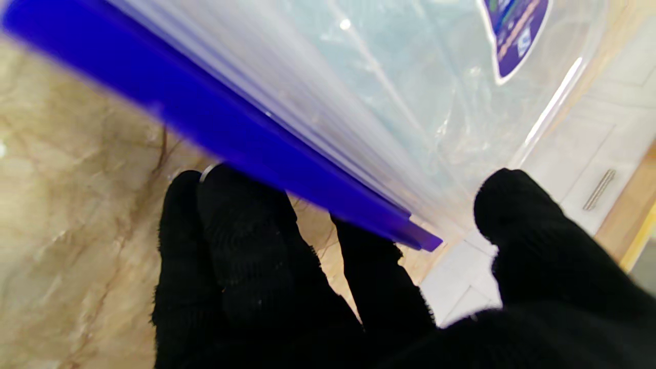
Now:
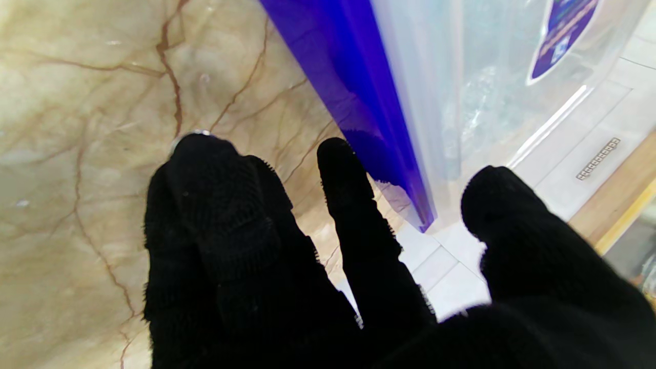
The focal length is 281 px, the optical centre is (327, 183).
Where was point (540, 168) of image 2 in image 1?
hidden
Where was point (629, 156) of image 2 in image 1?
[627, 185]
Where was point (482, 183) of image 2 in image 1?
on the gripper
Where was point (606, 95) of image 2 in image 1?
[593, 133]
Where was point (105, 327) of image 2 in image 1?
out of view
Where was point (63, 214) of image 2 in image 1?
hidden
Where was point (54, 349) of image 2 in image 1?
out of view
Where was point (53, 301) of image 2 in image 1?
hidden
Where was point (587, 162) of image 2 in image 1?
[590, 194]
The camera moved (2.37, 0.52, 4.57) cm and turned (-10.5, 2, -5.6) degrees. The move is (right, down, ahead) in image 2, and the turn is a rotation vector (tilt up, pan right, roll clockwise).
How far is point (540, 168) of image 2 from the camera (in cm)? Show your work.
Same point in image 1: hidden, so can't triangulate
Estimated depth: about 35.1 cm
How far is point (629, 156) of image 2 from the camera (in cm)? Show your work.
Same point in image 1: (627, 185)
Lens distortion: too large to triangulate
Estimated depth: about 32.8 cm
